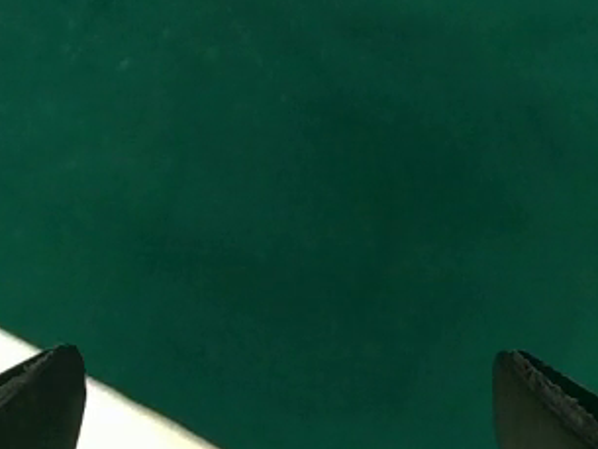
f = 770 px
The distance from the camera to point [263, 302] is 0.239 meters.
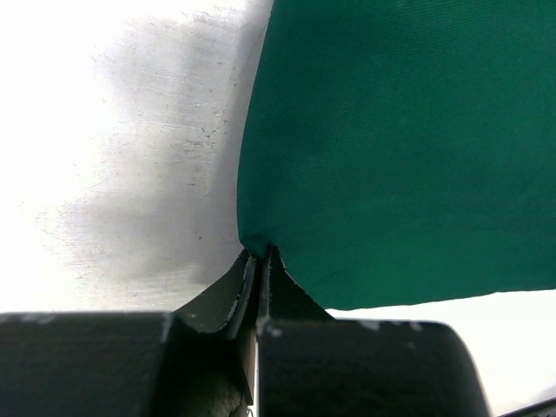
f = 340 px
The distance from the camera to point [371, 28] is 0.127 meters.
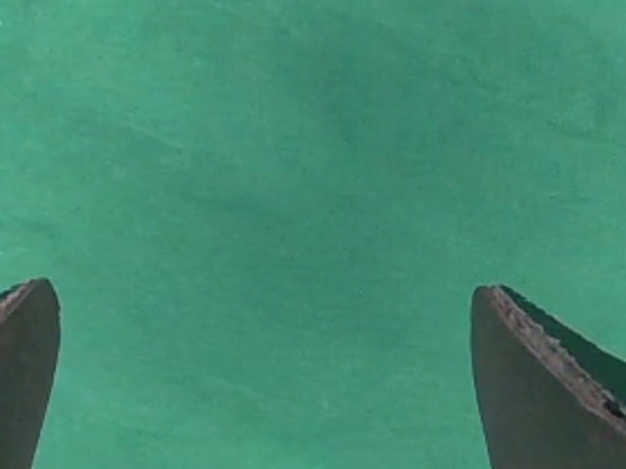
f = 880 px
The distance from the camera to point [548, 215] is 0.267 meters.
